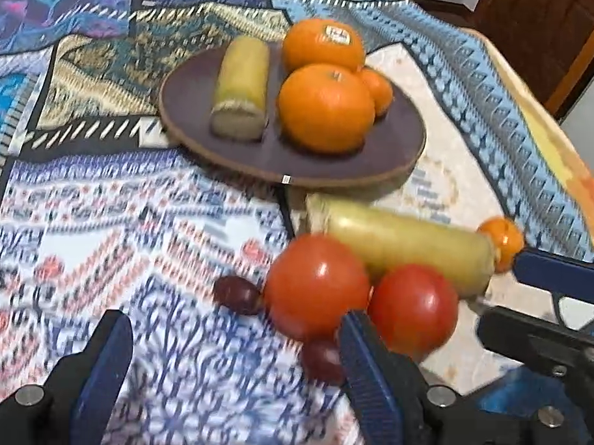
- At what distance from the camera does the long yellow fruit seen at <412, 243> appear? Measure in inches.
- About 7.5 inches.
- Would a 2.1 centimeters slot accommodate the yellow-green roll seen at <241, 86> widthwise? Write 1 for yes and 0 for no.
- 0
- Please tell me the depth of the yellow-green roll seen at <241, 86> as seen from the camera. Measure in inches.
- The yellow-green roll seen at <241, 86> sits about 9.8 inches away.
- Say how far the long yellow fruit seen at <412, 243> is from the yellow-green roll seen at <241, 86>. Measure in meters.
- Roughly 0.143 meters in a straight line.
